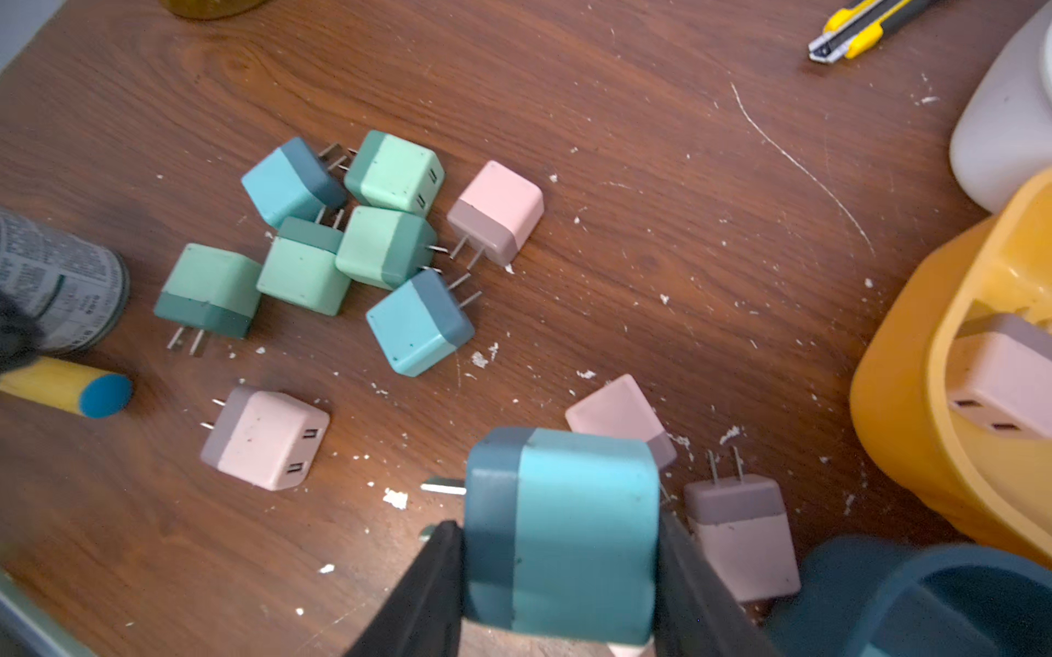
The distance of the teal box at (418, 322) from the pale pink plug at (268, 432) is about ten centimetres.
The teal box at (418, 322) has a width of five centimetres.
The pale pink plug at (268, 432) has a depth from the camera of twenty-one centimetres.
